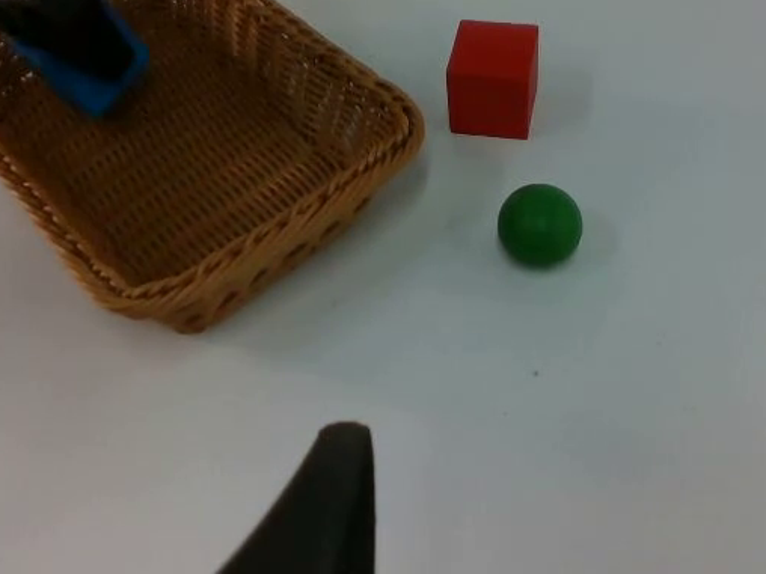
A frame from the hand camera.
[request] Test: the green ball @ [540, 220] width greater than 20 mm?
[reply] yes
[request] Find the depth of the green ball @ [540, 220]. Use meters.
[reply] 0.46 m
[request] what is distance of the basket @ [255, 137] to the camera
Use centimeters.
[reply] 54 cm
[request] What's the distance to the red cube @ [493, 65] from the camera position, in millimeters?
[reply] 510 mm
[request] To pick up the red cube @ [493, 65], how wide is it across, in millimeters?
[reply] 49 mm
